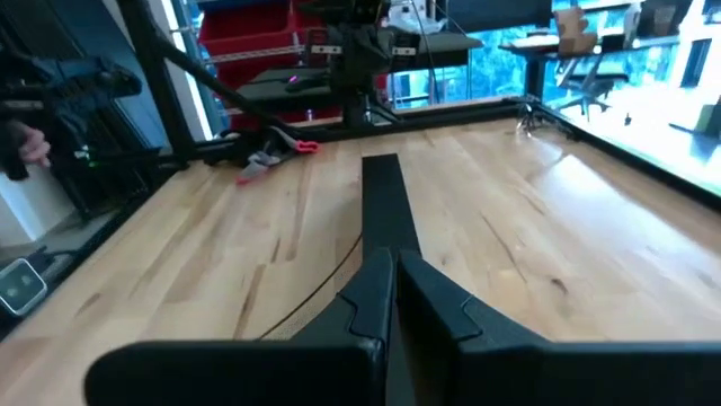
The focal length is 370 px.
What's the camera depth reading for the surface at <567, 165>? A rough figure will do. Don't use digits.
Answer: Five hundred twenty-seven millimetres.
I want the depth gap: how far behind the surface at <393, 151> is the surface at <297, 19>? A rough figure will do. Don't use digits.
Answer: One thousand five hundred forty-five millimetres.
Guess how far the surface at <64, 19> is from the lens. A rough figure will do. Don't use digits.
Answer: Two thousand eighty-eight millimetres.
From the viewpoint of this shot, is the surface at <666, 36> under 1000 millimetres away? Yes or no?
Answer: No.
Depth to the surface at <257, 274>, please. A rough figure will do. Don't use digits.
Answer: Three hundred eighty-nine millimetres.
What distance separates the surface at <176, 315> from the camera? A rough figure will do. Don't use digits.
Answer: Three hundred forty-seven millimetres.
